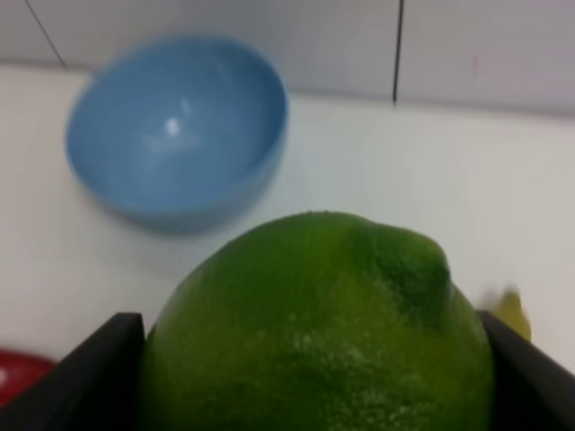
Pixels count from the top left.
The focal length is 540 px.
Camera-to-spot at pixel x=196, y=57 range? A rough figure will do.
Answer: From where the picture was taken, the spot at pixel x=196, y=57 is about 535 mm away.
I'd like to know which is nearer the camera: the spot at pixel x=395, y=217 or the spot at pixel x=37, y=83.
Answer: Of the spot at pixel x=37, y=83 and the spot at pixel x=395, y=217, the one nearer the lens is the spot at pixel x=395, y=217.
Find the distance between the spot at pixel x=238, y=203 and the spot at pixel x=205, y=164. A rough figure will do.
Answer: The 3D distance between the spot at pixel x=238, y=203 and the spot at pixel x=205, y=164 comes to 115 mm.
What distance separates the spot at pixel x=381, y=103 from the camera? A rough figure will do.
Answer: The camera is separated from the spot at pixel x=381, y=103 by 574 mm.
